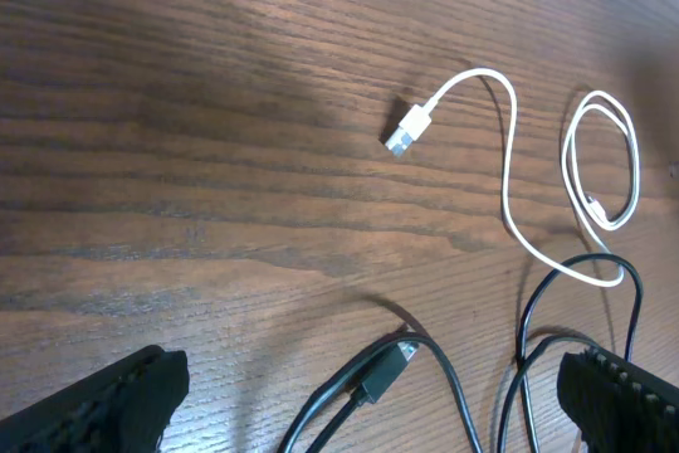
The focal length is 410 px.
Along the gripper's own axes, the plug located at column 415, row 121 is offset from the fingertips by 21 millimeters to the right, 28 millimeters up and 143 millimeters forward.
